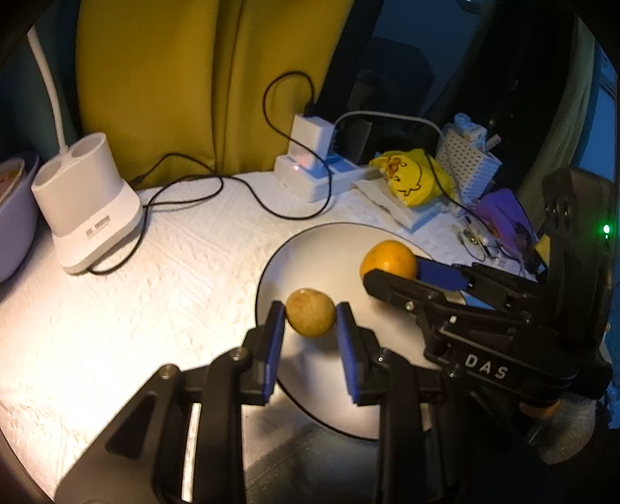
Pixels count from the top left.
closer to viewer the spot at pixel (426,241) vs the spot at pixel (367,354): the spot at pixel (367,354)
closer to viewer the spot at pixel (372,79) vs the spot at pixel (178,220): the spot at pixel (178,220)
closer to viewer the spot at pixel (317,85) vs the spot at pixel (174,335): the spot at pixel (174,335)
